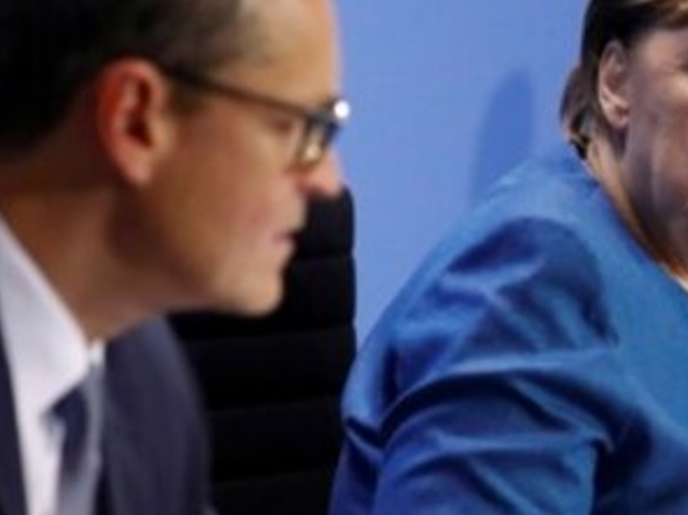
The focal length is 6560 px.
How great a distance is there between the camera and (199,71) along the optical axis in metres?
3.74

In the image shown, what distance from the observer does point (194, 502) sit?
14.2 feet

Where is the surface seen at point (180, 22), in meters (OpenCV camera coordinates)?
(-0.09, -0.13, 3.72)

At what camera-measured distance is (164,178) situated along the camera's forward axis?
12.4 feet

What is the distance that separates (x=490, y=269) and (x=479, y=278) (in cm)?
2

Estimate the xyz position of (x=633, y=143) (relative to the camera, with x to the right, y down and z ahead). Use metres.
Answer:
(0.27, -0.11, 6.23)

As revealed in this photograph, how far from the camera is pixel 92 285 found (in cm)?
383

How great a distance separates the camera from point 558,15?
10.4 meters

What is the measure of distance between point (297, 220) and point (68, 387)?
0.63 feet

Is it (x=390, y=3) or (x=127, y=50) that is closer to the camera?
(x=127, y=50)

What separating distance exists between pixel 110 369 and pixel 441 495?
1.54 m

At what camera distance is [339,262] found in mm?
6941

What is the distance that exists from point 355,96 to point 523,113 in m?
1.11

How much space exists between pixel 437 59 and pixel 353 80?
537 mm

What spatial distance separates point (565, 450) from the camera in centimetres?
575

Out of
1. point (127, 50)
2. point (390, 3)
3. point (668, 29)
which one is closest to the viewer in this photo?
point (127, 50)

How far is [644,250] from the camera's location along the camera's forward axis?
20.4 feet

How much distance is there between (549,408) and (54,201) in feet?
6.68

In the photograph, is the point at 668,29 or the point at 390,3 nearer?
the point at 668,29

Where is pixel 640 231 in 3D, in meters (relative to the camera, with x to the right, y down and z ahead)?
(0.28, -0.02, 6.24)

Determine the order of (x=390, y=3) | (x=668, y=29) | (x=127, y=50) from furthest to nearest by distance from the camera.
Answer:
(x=390, y=3), (x=668, y=29), (x=127, y=50)

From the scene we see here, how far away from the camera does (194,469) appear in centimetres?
434
